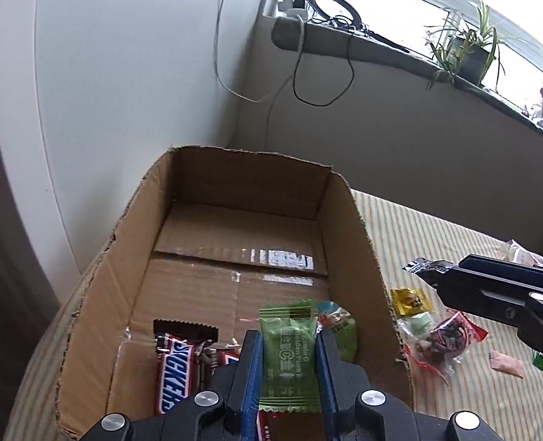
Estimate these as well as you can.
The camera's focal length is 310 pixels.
farther from camera: the spot at pixel (110, 336) than the spot at pixel (206, 230)? no
what's the real distance the spot at pixel (110, 336) to the spot at pixel (433, 384) roughly 0.233 m
I want the one farther from the camera, the spot at pixel (377, 288) or the spot at pixel (273, 215). the spot at pixel (273, 215)
